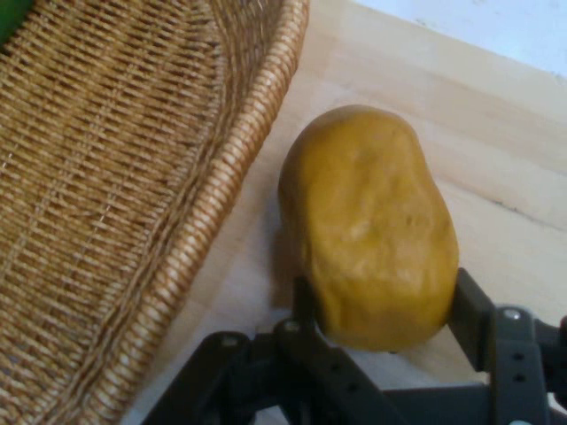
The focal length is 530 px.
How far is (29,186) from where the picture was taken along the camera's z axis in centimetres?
24.2

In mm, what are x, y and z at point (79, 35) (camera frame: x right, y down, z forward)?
(-100, -86, 265)

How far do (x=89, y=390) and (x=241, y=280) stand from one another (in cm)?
7.2

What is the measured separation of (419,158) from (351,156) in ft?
0.073

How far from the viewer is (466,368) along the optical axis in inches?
8.11

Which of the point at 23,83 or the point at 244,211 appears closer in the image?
the point at 244,211

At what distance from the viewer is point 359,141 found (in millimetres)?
172

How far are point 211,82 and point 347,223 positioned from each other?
0.121m

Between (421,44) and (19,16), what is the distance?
0.195 m

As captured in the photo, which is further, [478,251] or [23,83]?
[23,83]

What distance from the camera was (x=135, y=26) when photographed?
0.265 meters

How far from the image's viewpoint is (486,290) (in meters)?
0.215

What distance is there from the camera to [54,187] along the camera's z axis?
0.239 meters

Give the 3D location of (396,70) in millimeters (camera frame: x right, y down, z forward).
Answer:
(52, -66, 251)

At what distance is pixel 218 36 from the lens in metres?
0.257

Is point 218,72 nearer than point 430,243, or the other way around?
point 430,243

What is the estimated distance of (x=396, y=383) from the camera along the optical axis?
0.207m

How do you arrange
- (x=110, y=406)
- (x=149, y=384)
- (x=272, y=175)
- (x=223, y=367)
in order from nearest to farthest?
(x=223, y=367) < (x=110, y=406) < (x=149, y=384) < (x=272, y=175)

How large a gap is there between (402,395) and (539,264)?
0.435ft

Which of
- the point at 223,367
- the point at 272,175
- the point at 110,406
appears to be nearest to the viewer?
the point at 223,367

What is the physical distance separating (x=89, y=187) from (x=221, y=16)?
102mm

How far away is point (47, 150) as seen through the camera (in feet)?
0.811

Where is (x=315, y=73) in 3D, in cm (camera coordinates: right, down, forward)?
(1.5, -6.5, 25.3)
